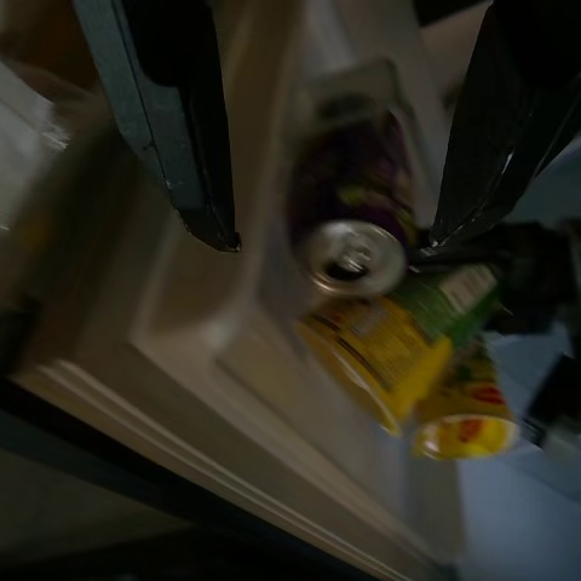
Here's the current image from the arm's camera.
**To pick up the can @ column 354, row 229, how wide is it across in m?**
0.058 metres

